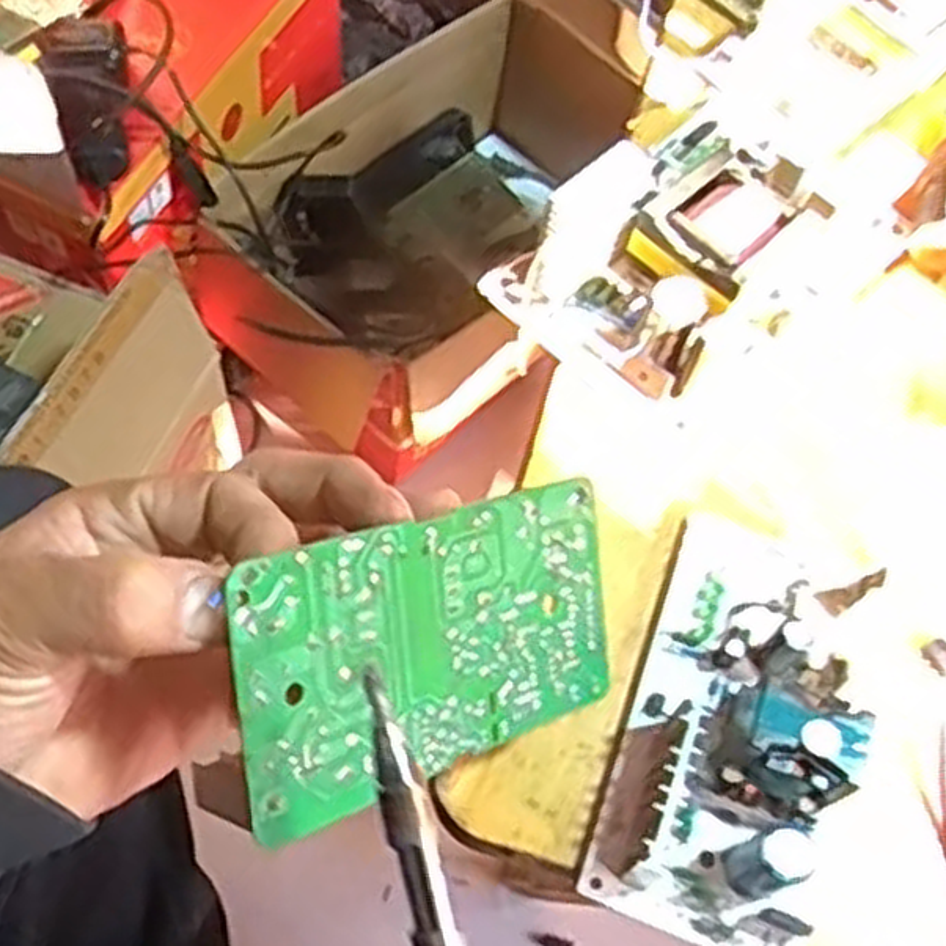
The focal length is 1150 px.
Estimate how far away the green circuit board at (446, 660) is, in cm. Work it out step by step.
Edges: (236, 710), (604, 618)
Physical size ≈ 10.4 cm
Apparent size = sqrt((604 - 236)^2 + (710 - 618)^2) = 379 px
Distance from the camera = focal length * physical size / apparent size = 1150 * 10.4 / 379 = 31.6 cm
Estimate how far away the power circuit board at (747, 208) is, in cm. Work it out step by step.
Edges: (652, 399), (865, 186)
Physical size ≈ 12.3 cm
Apparent size = sqrt((865 - 652)^2 + (399 - 186)^2) = 301 px
Distance from the camera = focal length * physical size / apparent size = 1150 * 12.3 / 301 = 47.0 cm
